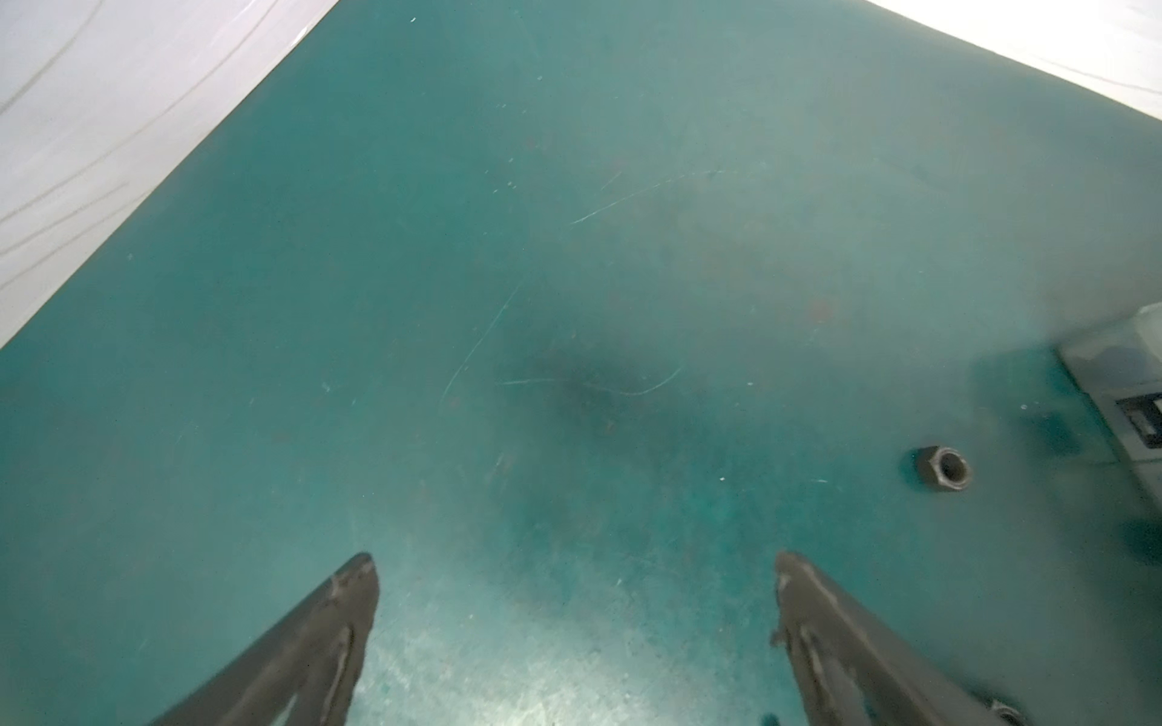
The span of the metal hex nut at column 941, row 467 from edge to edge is 28 mm.
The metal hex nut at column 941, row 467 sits 226 mm from the camera.
